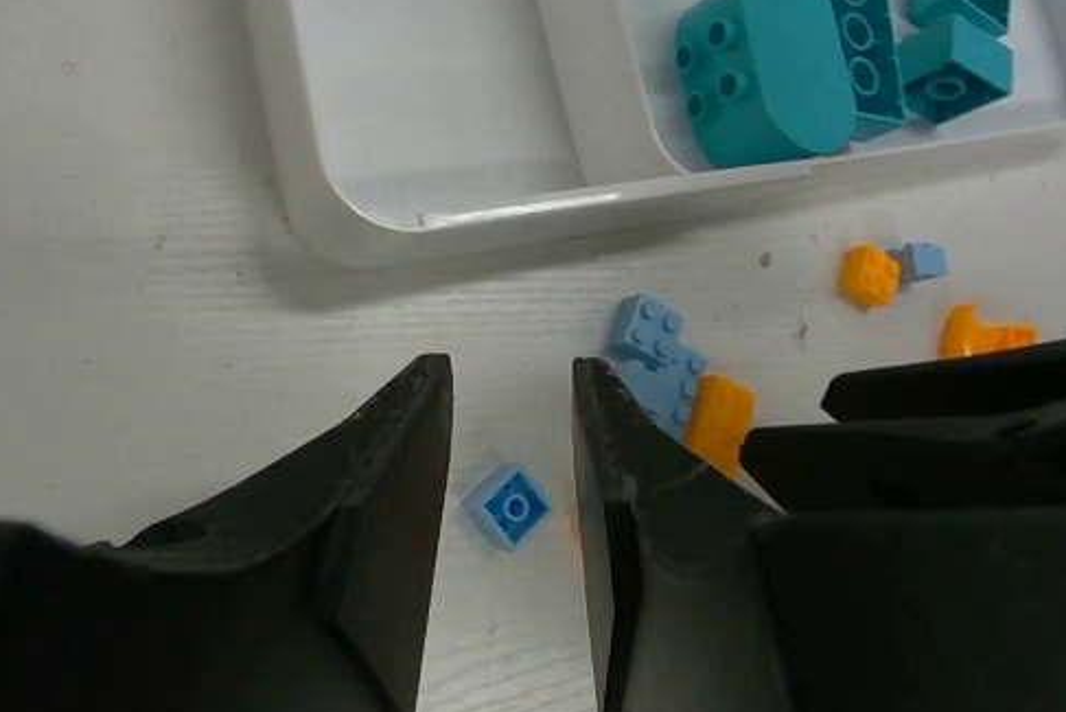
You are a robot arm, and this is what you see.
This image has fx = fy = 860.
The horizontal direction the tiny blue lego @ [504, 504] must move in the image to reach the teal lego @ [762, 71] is right.
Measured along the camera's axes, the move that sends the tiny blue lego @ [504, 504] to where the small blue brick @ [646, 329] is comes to 38 millimetres right, 42 millimetres up and 29 millimetres forward.
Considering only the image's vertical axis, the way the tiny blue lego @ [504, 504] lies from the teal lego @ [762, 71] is down.
